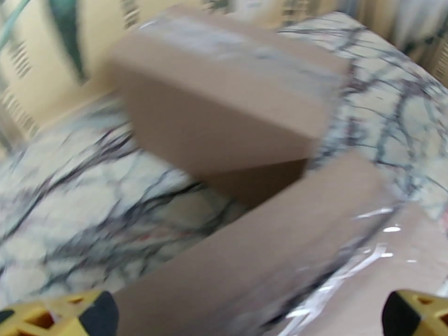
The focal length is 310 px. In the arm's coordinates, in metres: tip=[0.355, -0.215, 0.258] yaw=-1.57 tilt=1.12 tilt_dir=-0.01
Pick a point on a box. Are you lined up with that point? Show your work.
Box: pixel (231, 101)
Where the gripper would land if lowered vertically: (232, 327)
Error right in the picture ≈ -0.002 m
Error up in the picture ≈ 0.179 m
Picture right, in the arm's axes = (cos(yaw), sin(yaw)) = (cos(-1.57), sin(-1.57)) = (0.001, -1.000)
Picture up, in the arm's axes = (-sin(yaw), cos(yaw)) = (1.000, 0.001)
Move = error right * picture right + error up * picture up = -0.002 * (0.001, -1.000) + 0.179 * (1.000, 0.001) = (0.179, 0.002) m
Goal = tip + move = (0.355, -0.215) + (0.179, 0.002) = (0.534, -0.213) m
Length of the move = sqrt(0.179^2 + 0.002^2) = 0.179 m
Lined up (within 0.02 m)? 0.179 >= 0.02, so no
